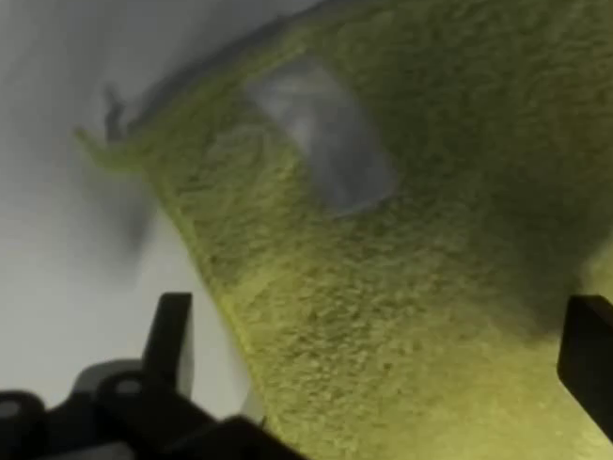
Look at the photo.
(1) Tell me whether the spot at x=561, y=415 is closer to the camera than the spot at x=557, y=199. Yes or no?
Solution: no
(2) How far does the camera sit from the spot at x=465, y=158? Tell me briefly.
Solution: Approximately 166 mm.
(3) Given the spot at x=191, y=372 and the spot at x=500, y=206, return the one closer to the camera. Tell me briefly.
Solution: That would be the spot at x=191, y=372.
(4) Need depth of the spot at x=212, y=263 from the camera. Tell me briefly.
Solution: About 172 mm.
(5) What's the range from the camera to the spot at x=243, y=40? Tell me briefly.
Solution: It's roughly 147 mm from the lens.
